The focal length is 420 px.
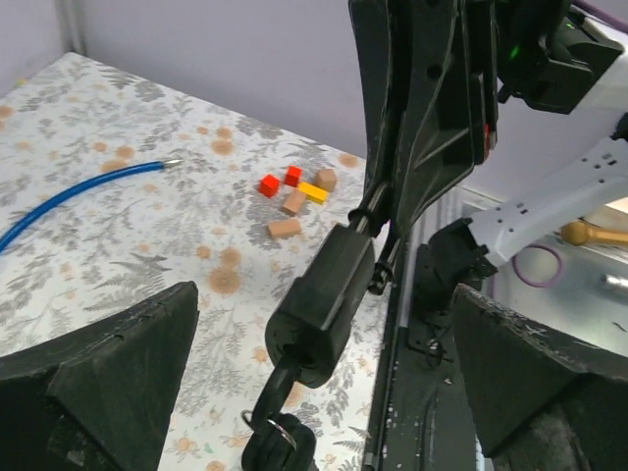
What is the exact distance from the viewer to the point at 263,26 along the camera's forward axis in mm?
736

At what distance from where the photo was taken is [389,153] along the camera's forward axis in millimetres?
210

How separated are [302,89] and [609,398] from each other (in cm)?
80.1

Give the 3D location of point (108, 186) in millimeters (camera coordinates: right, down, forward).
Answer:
(-311, -73, 646)

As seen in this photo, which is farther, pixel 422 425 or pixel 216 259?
pixel 216 259

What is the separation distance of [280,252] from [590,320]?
1.786 ft

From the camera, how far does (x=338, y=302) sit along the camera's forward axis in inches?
5.87

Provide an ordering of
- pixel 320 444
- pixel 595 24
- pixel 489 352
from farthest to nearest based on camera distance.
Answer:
pixel 320 444, pixel 595 24, pixel 489 352

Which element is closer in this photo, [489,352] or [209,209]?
[489,352]

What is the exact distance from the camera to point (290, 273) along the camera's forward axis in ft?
2.045

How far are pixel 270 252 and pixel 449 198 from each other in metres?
0.391

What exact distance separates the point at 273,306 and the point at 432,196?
0.396 m

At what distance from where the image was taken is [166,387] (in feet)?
0.402

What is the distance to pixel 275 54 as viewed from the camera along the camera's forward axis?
766 mm

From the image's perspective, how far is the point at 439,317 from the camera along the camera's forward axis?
0.621m

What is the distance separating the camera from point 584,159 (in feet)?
1.585

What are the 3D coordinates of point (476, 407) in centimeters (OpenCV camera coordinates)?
(4.8, 5.1, 12.1)
